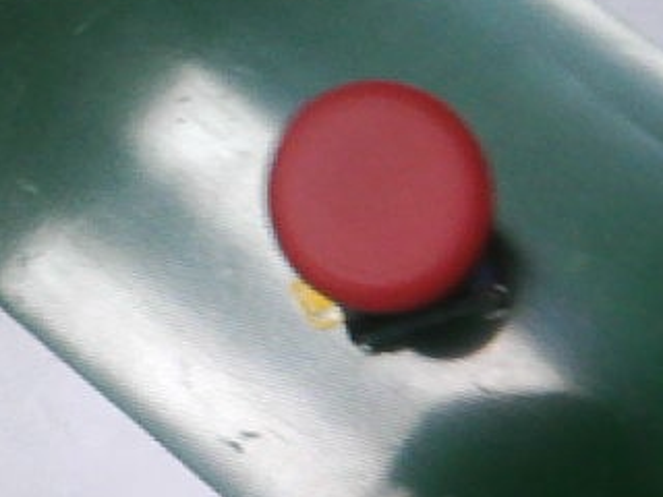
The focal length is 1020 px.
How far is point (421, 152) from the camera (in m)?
0.17
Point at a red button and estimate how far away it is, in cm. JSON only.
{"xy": [380, 195], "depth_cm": 17.3}
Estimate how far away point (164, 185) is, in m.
0.25
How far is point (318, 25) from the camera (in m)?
0.25
